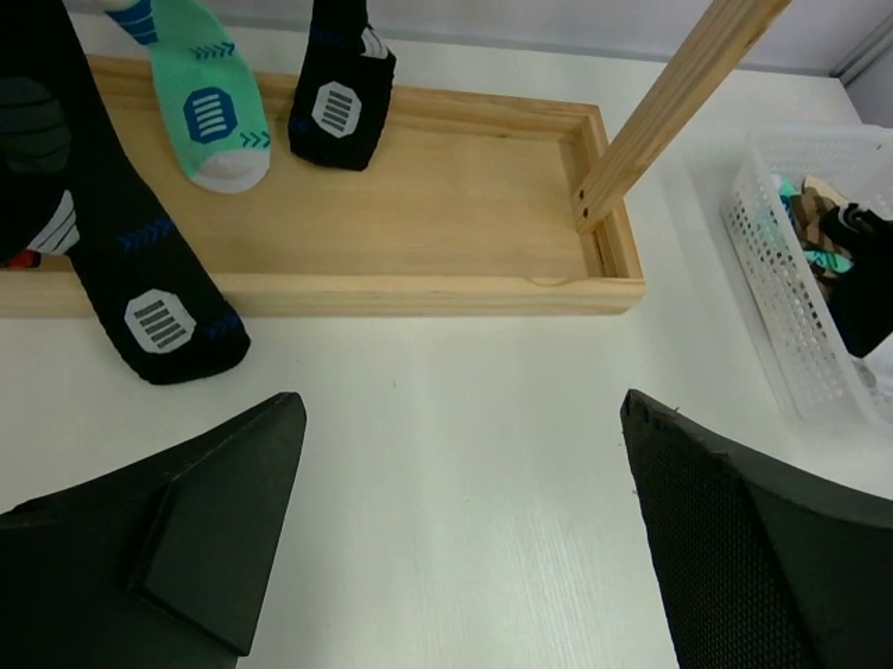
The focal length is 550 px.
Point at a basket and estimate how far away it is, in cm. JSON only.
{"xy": [829, 386], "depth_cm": 50.5}
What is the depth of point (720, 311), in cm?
60.2
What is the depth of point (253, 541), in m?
0.12
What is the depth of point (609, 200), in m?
0.54
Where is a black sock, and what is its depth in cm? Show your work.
Location: (342, 94)
Endpoints: (301, 74), (390, 93)
Apparent size = sqrt((390 - 301)^2 + (93 - 74)^2) = 91 px
True size: about 8.7 cm
Depth = focal length * true size / apparent size = 550 * 8.7 / 91 = 52.6 cm
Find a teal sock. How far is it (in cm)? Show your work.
Location: (205, 87)
Endpoints: (160, 101), (242, 60)
Apparent size = sqrt((242 - 160)^2 + (101 - 60)^2) = 92 px
True size: about 8.1 cm
Depth = focal length * true size / apparent size = 550 * 8.1 / 92 = 48.4 cm
